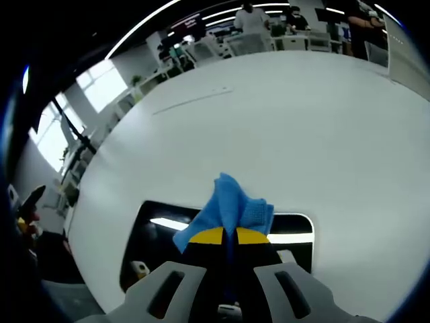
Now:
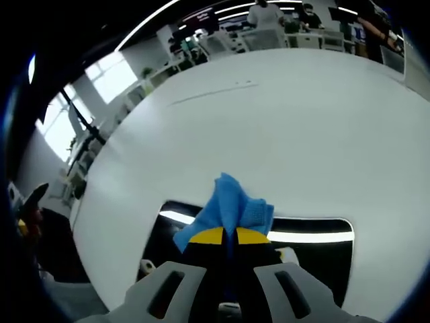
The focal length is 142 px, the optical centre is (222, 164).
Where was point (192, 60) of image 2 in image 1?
[180, 67]
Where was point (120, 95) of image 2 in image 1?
[111, 103]
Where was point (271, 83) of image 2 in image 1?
[251, 88]
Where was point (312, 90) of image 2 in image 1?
[291, 91]
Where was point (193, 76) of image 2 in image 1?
[181, 83]
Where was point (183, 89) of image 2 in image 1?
[170, 97]
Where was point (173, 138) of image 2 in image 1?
[159, 145]
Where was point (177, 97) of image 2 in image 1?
[164, 105]
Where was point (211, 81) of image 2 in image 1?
[196, 88]
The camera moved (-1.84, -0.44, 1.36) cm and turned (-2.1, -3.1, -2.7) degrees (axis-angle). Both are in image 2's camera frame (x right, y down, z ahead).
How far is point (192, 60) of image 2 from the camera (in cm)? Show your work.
Same point in image 1: (180, 67)
Lens distortion: too large to triangulate
Estimated depth ≈ 323.9 cm
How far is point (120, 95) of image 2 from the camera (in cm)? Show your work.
Same point in image 1: (111, 103)
Lens distortion: too large to triangulate
Estimated depth ≈ 362.6 cm
